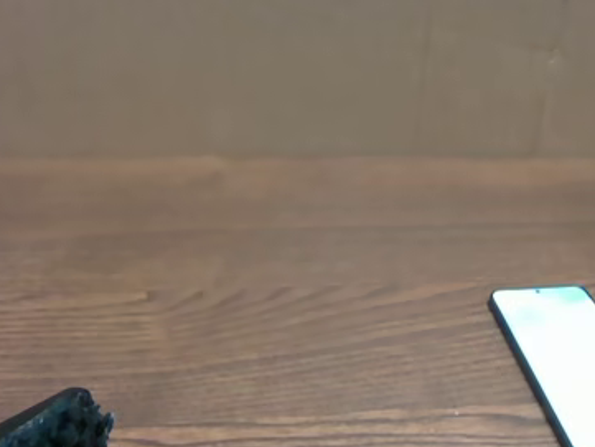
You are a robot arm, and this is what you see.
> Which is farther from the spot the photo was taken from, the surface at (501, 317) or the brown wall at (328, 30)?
Probably the brown wall at (328, 30).
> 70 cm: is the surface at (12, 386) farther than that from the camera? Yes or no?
No
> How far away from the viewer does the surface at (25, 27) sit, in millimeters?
Estimated at 570 mm.
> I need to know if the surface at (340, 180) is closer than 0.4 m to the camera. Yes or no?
No
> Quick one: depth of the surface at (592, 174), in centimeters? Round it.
Looks like 57 cm.
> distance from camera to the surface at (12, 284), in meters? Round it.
Around 0.42 m.
